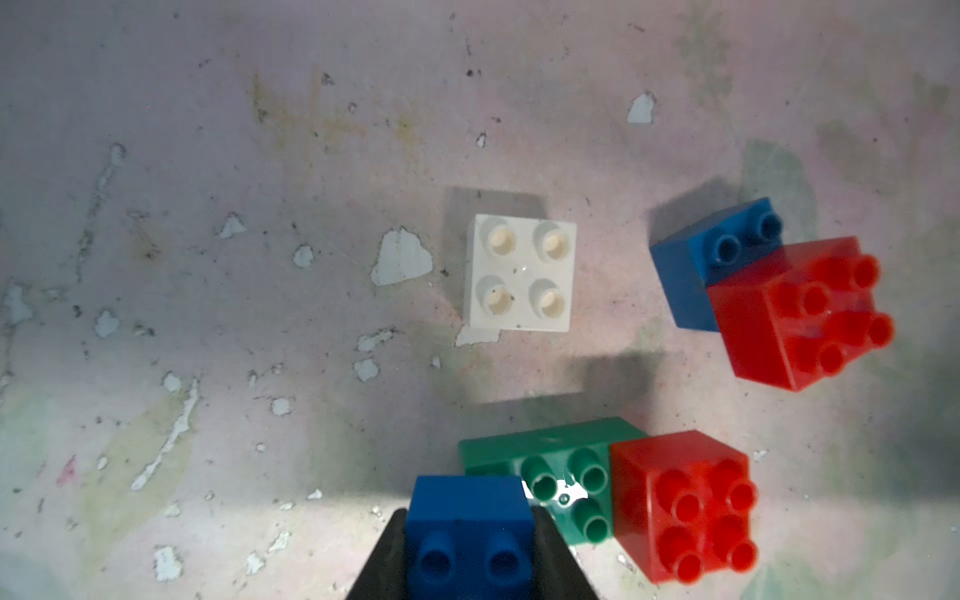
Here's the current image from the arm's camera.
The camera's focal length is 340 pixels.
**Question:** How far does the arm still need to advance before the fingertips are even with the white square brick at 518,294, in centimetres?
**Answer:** About 3.1 cm.

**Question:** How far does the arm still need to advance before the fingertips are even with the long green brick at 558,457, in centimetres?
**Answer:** About 1.5 cm.

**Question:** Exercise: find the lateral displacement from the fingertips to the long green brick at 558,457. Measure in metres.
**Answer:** 0.028 m right.

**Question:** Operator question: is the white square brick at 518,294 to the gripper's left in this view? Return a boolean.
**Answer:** False

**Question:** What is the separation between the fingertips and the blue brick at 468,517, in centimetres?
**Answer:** About 1.8 cm.

